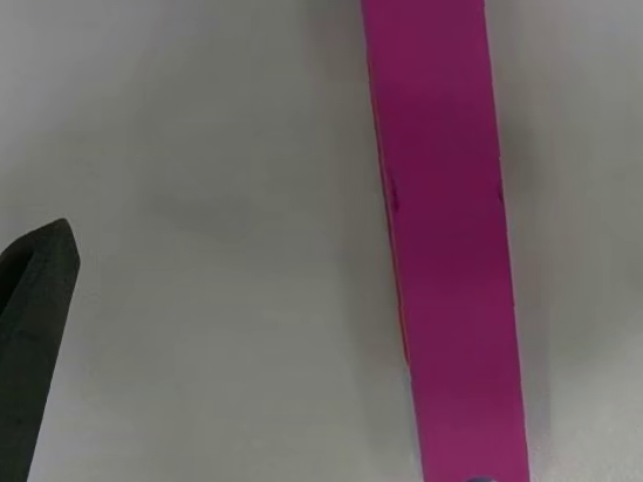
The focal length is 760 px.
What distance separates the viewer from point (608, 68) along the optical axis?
5.47 inches

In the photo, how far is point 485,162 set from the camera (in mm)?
129

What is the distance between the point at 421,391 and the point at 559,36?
6.9cm

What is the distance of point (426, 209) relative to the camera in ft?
0.43

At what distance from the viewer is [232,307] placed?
0.489 feet

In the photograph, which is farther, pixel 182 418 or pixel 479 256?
pixel 182 418

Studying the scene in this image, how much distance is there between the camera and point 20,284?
0.10 m

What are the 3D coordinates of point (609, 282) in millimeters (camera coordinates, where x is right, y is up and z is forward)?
(55, -8, 145)

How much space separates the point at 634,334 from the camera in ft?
0.48

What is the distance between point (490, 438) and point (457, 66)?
67mm

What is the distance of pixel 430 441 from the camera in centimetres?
13.8

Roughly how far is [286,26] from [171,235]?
0.149 ft

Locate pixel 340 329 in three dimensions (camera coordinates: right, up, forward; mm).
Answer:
(4, -17, 149)

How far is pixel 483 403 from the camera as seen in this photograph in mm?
137

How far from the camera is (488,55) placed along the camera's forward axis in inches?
4.99

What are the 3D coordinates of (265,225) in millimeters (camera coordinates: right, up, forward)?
(-11, 3, 147)

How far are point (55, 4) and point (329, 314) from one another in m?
0.08

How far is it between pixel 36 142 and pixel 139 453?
6.6 centimetres

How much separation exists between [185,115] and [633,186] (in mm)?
85
